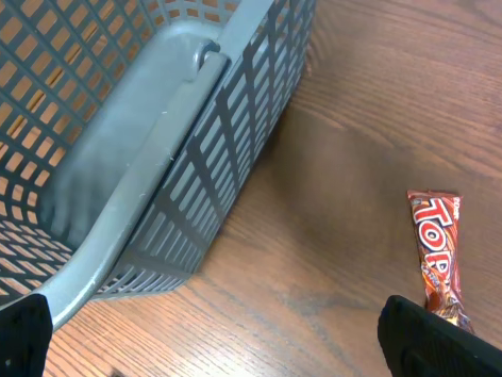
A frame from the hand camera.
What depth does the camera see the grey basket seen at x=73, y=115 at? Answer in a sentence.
I'd estimate 441 mm.
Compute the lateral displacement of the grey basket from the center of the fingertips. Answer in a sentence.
That's 178 mm to the left.
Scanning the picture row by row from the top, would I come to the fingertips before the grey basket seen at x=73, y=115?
No.
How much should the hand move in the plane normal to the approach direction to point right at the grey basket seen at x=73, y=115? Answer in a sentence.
Shift 178 mm to the left and 34 mm down.
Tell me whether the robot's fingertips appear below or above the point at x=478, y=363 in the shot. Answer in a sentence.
In the shot, the robot's fingertips are above the point at x=478, y=363.
